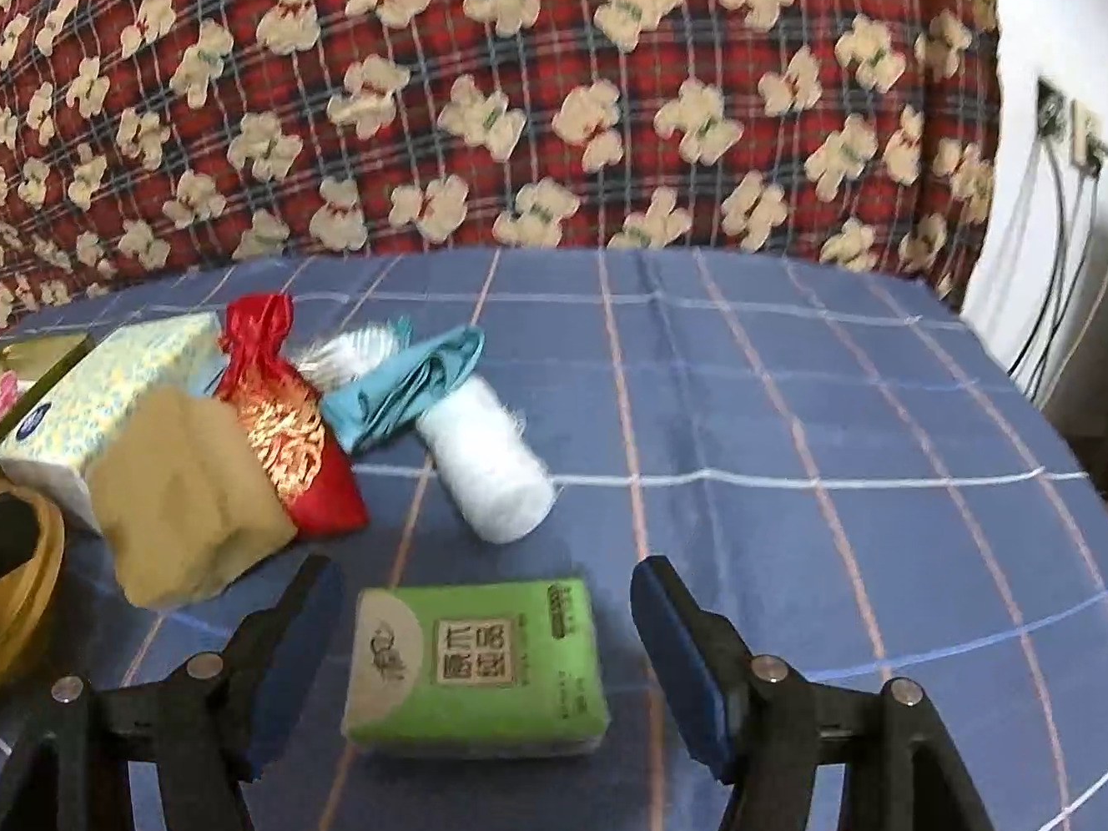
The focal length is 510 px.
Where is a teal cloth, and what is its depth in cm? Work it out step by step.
Location: (408, 389)
Endpoints: (333, 430), (483, 342)
Size in pixels = sqrt((483 - 333)**2 + (430 - 342)**2) = 174 px
Actual size ~ 7.4 cm
Depth = focal length * actual size / size in pixels = 510 * 7.4 / 174 = 21.7 cm
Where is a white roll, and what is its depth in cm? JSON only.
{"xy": [487, 468], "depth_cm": 18.2}
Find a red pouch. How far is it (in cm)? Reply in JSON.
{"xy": [287, 430], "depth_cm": 18.7}
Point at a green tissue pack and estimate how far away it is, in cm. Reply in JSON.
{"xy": [479, 668], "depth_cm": 12.2}
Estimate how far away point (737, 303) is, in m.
0.33
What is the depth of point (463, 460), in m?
0.19
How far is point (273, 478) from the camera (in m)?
0.18
